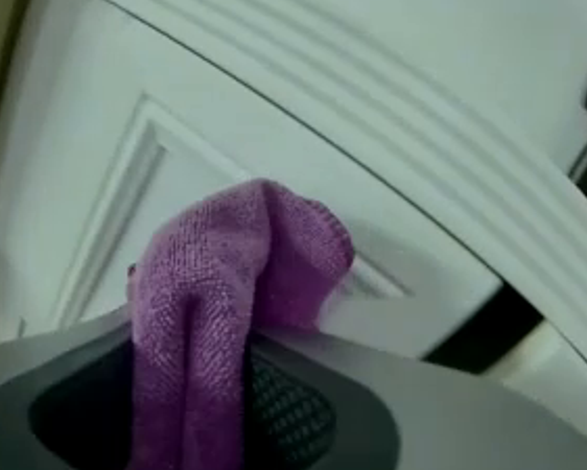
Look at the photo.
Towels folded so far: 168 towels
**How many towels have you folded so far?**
I have folded 168 towels so far.

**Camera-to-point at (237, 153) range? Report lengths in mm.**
Close to 142 millimeters.

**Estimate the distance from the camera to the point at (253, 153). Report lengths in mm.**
Its depth is about 141 millimeters.

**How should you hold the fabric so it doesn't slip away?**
Pinch a thick fold firmly

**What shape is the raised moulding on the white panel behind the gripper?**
Rectangular, with straight edges

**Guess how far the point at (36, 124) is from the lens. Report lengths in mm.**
The point at (36, 124) sits about 158 millimeters away.

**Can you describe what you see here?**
A purple cloth is draped over my grey and black gripper, with a white panelled surface and ridged trim behind it.

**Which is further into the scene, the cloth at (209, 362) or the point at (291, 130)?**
The point at (291, 130), by depth.

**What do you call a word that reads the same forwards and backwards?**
A palindrome

